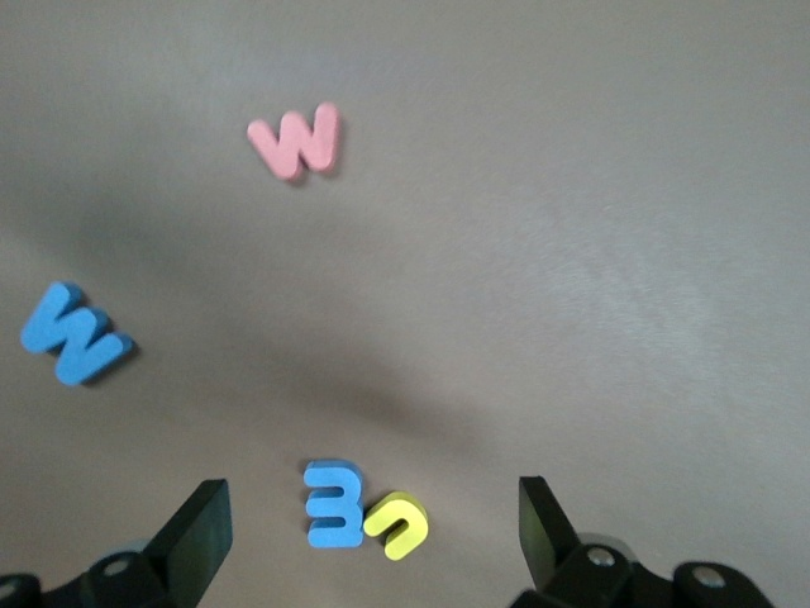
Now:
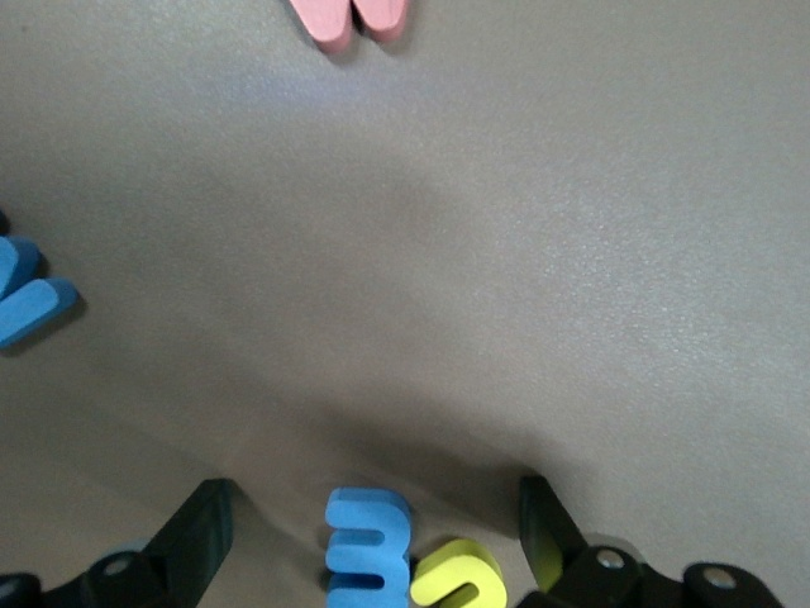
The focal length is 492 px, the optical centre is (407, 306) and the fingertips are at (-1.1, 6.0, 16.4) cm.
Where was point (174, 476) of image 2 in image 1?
[202, 460]
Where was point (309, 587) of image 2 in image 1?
[296, 530]
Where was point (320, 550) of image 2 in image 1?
[302, 503]
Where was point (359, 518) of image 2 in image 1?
[326, 480]
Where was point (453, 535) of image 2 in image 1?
[392, 489]
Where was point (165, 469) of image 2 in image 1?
[196, 456]
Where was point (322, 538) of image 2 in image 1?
[303, 496]
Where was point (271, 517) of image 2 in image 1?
[269, 482]
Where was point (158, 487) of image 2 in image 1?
[192, 468]
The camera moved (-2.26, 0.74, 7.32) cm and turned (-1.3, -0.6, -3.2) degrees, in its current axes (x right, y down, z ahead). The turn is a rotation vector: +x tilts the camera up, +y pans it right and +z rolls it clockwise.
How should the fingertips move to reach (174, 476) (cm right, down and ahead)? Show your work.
In image 1: (202, 460)
Lens distortion: small
Corrected for the turn = (202, 460) rotated by (1.3, 0.6, 3.2) degrees = (201, 436)
Parallax in y = 436 - 476 = -40 px
Pixels from centre = 436 - 306 = 130 px
Depth = (focal length * move down - pixels from centre * move ahead) / parallax = (492 * 0.74 - 130 * 7.32) / (-40) = (364.08 - 951.6) / (-40) = -587.52 / (-40) = 14.7 cm
Right of the camera ≈ -7.1 cm
Down from the camera ≈ 5.2 cm
Offset = (right, down, depth) - fingertips = (-7.1, 5.2, 14.7) - (-1.1, 6.0, 16.4) = (-6.0, -0.8, -1.7) cm
Between the fingers? no
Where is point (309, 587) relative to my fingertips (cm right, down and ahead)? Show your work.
In image 1: (296, 530)
Lens distortion: small
Corrected for the turn = (296, 530) rotated by (1.3, 0.6, 3.2) degrees = (291, 510)
Parallax in y = 510 - 587 = -77 px
Pixels from centre = 510 - 306 = 204 px
Depth = (focal length * move down - pixels from centre * move ahead) / parallax = (492 * 0.74 - 204 * 7.32) / (-77) = (364.08 - 1493.28) / (-77) = -1129.2 / (-77) = 14.7 cm
Right of the camera = (x - centre x) * depth / focal length = (309 - 407) * 14.7 / 492 = -2.9 cm
Down from the camera = (y - centre y) * depth / focal length = (587 - 306) * 14.7 / 492 = 8.4 cm
Offset = (right, down, depth) - fingertips = (-2.9, 8.4, 14.7) - (-1.1, 6.0, 16.4) = (-1.8, 2.4, -1.7) cm
Between the fingers? no
